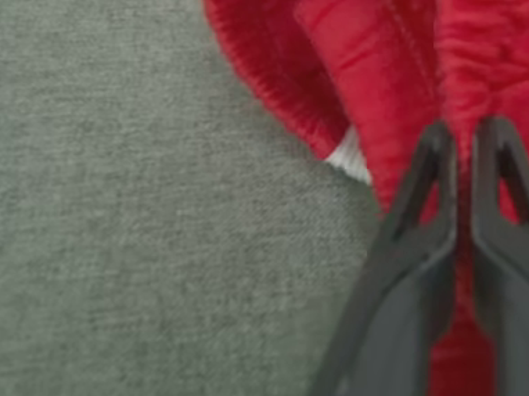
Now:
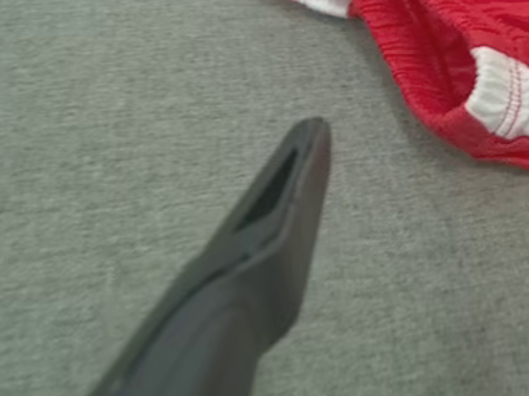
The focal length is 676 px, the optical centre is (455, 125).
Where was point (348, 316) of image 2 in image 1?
out of view
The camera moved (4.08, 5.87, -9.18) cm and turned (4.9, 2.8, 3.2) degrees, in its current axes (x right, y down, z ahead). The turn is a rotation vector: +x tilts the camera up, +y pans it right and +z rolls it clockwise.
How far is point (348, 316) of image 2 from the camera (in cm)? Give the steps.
Same point in image 1: out of view, so can't triangulate
Estimated depth: about 15.0 cm
